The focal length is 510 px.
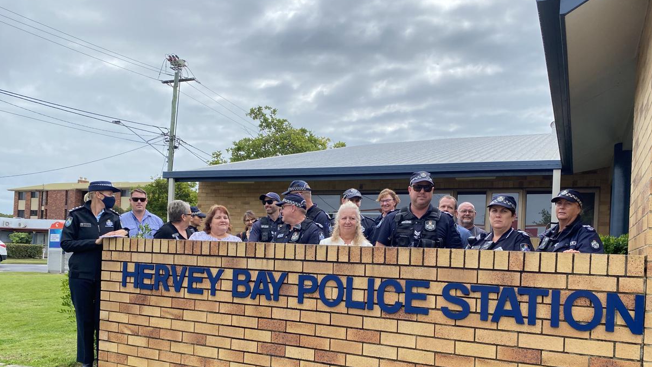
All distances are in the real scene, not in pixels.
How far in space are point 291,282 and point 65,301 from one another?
342 centimetres

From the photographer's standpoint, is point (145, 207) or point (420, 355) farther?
point (145, 207)

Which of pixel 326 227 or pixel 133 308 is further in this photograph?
pixel 326 227

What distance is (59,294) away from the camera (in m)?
10.9

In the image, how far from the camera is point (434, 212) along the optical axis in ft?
12.5

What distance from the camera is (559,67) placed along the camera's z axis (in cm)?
376

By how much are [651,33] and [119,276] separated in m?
4.17

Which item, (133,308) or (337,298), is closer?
(337,298)

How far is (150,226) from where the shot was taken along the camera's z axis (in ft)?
19.4

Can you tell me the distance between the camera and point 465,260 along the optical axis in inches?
114

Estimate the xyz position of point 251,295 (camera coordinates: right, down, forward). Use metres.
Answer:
(-0.52, 0.79, 3.59)

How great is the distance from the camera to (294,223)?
4439 mm

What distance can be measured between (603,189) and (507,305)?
775cm

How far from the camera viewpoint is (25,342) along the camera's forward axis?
6.18 metres

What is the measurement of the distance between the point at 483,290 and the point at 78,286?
141 inches

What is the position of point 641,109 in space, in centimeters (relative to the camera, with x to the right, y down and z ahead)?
(194, -46, 313)

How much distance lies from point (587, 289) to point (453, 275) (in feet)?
2.26

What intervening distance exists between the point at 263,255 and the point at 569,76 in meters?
2.86

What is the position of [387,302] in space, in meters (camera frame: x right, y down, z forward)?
(0.38, 0.73, 3.10)

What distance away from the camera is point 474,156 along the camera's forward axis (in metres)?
9.89

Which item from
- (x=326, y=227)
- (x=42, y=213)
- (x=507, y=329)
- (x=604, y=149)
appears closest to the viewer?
(x=507, y=329)

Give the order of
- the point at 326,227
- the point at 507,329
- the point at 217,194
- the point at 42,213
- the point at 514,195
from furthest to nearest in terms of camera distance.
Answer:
the point at 42,213, the point at 217,194, the point at 514,195, the point at 326,227, the point at 507,329

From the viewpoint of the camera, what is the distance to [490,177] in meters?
9.79
